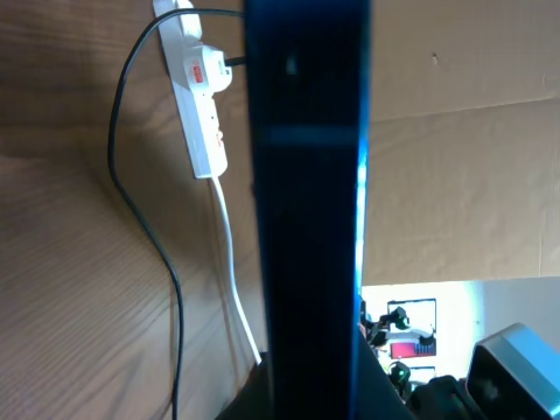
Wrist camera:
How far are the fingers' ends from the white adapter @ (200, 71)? 15.6 inches
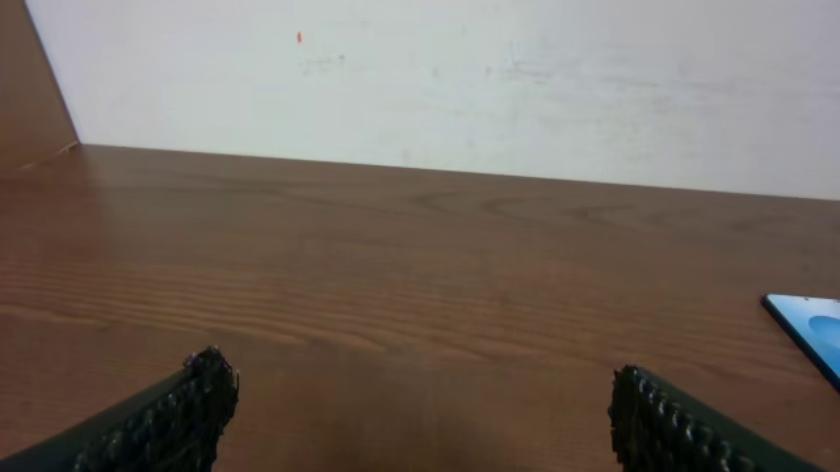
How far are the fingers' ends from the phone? 17.1 inches
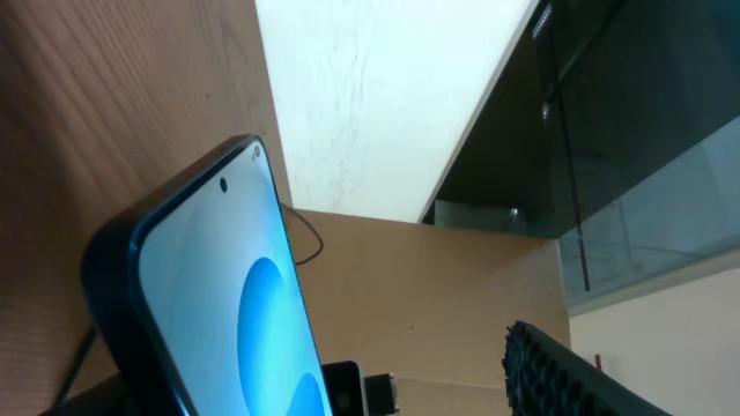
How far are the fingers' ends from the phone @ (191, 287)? 1.8 inches
